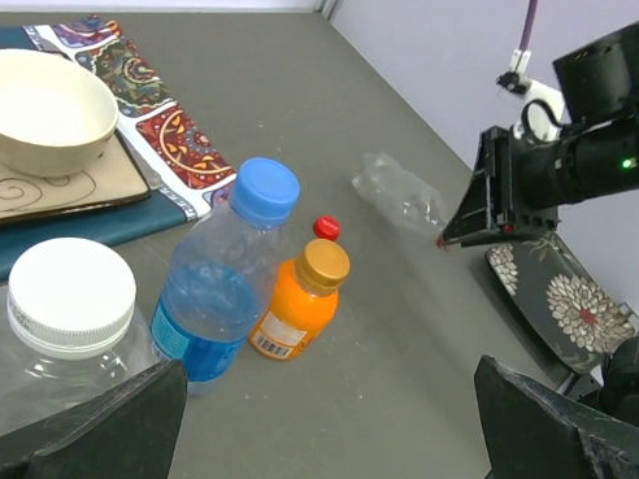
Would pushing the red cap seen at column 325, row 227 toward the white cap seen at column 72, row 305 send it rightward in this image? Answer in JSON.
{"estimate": "no"}
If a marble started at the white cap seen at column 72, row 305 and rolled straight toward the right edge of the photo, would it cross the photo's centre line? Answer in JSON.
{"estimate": "yes"}
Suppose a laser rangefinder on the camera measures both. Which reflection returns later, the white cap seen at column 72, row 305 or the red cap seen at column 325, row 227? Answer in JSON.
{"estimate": "the red cap"}
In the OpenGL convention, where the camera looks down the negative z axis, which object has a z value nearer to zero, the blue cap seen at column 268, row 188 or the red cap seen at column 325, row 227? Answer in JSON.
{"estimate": "the blue cap"}
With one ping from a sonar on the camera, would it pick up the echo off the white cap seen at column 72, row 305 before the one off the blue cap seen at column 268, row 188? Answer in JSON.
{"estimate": "yes"}
